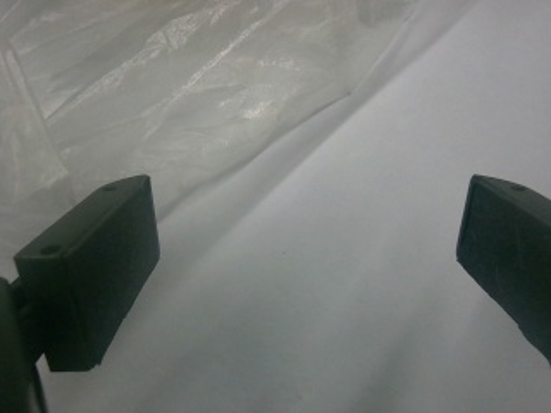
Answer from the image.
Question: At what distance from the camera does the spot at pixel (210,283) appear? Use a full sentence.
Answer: The spot at pixel (210,283) has a depth from the camera of 12.3 cm.

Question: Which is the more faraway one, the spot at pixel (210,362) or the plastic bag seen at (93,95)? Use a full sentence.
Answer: Between the spot at pixel (210,362) and the plastic bag seen at (93,95), the one lying at greater depth is the plastic bag seen at (93,95).

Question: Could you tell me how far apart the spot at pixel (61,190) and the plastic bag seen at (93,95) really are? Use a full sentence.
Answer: A string stretched from the spot at pixel (61,190) to the plastic bag seen at (93,95) would measure 6.1 cm.

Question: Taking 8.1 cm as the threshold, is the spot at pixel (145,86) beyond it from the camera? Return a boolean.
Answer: true

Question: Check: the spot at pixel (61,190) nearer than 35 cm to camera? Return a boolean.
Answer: true

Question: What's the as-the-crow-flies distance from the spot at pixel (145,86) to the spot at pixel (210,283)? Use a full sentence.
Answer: A string stretched from the spot at pixel (145,86) to the spot at pixel (210,283) would measure 11.9 cm.

